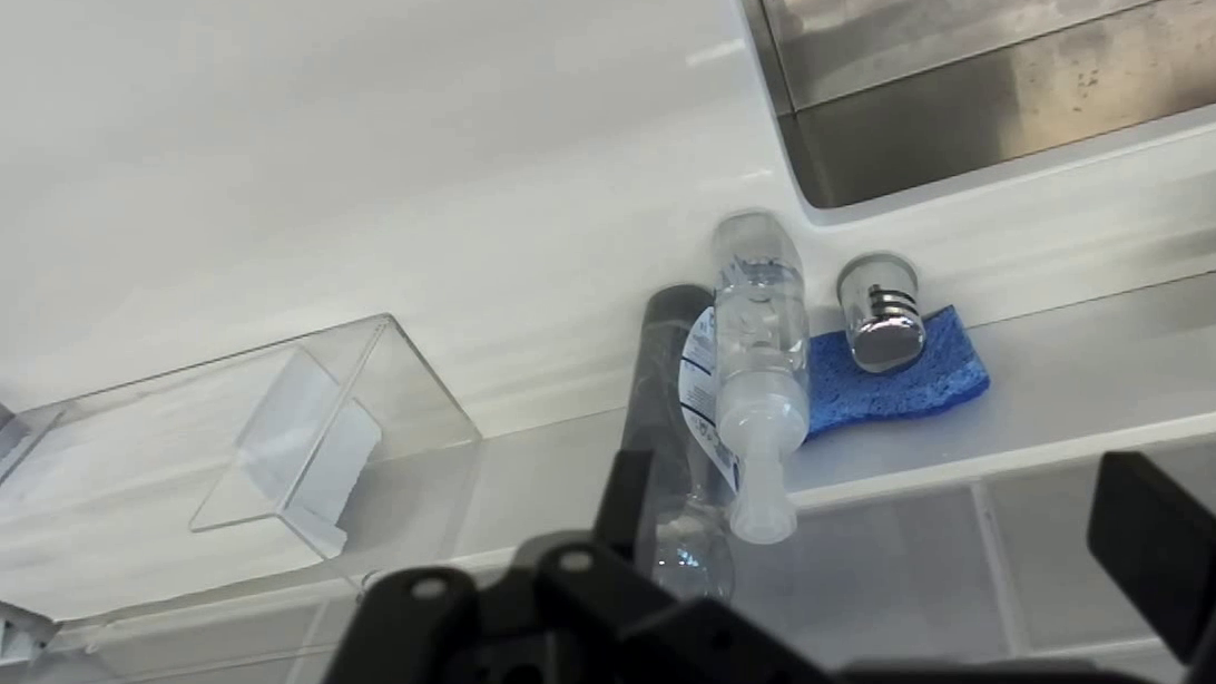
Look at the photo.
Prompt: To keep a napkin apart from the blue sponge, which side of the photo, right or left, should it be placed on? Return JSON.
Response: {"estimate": "left"}

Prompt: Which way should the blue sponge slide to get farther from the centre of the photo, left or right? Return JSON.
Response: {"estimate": "right"}

